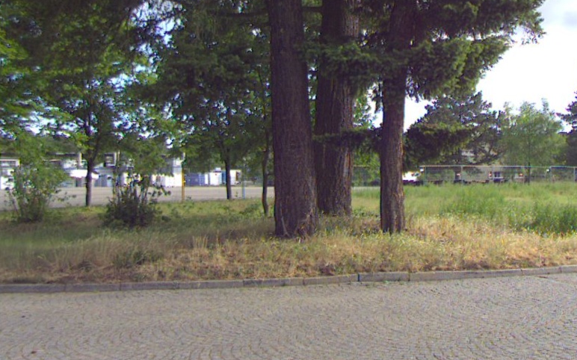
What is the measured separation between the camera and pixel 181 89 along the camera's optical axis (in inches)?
463

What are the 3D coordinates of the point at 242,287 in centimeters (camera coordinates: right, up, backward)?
(-63, -142, -1025)

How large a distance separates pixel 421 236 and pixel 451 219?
256 cm

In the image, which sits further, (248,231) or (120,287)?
(248,231)

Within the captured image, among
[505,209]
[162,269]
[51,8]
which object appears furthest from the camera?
[505,209]

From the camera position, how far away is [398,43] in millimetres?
13499

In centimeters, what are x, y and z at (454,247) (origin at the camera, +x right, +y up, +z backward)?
(282, -111, -1251)

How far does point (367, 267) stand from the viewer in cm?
1157

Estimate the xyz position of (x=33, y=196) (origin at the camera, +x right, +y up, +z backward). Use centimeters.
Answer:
(-714, -42, -2075)

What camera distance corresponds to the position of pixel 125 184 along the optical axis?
60.9 ft

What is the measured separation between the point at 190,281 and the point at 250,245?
1.35 meters

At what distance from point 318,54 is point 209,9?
6322 millimetres

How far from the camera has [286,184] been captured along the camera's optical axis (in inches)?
508

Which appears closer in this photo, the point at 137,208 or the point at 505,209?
the point at 505,209

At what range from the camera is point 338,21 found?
16.2m

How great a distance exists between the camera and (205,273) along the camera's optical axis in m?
11.2

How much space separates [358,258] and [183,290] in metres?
3.01

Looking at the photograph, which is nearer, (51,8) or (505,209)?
(51,8)

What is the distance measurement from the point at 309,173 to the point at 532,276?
421cm

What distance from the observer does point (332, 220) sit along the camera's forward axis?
1461 centimetres

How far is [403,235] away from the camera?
41.1 feet

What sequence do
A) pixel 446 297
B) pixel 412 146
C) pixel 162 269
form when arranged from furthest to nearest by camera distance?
pixel 412 146 → pixel 162 269 → pixel 446 297

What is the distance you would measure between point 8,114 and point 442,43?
2036cm
